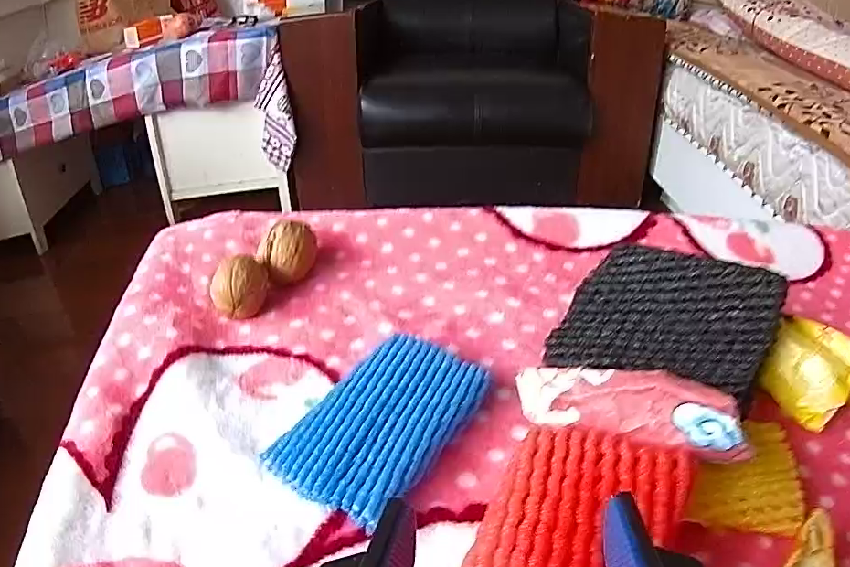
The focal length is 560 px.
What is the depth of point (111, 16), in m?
1.10
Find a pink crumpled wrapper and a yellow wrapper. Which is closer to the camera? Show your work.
Pink crumpled wrapper: pixel (624, 403), depth ~ 19.8 cm
Yellow wrapper: pixel (818, 363), depth ~ 23.2 cm
Compare the depths: 19.8 < 23.2
Closer: pink crumpled wrapper
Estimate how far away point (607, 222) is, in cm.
34.8
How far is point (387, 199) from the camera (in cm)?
134.9
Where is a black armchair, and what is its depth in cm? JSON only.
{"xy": [473, 56], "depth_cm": 138.6}
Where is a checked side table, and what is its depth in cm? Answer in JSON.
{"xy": [95, 93], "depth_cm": 102.3}
